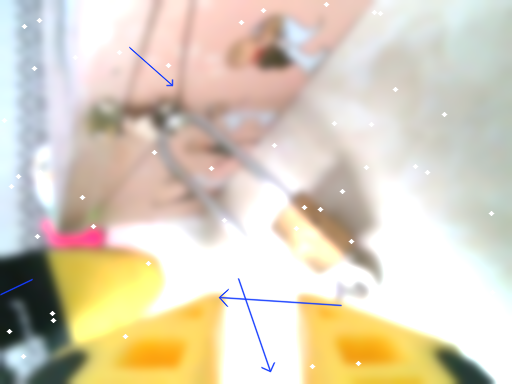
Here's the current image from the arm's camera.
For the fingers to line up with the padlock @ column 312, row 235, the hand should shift 1.7 centimeters to the right.
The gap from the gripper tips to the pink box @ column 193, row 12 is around 8.4 centimeters.
